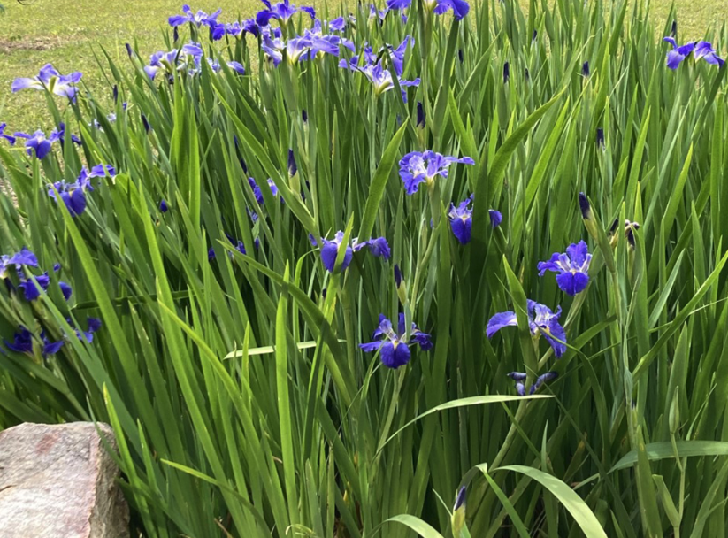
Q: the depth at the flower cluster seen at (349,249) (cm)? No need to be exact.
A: 131 cm
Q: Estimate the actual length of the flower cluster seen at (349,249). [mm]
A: 100 mm
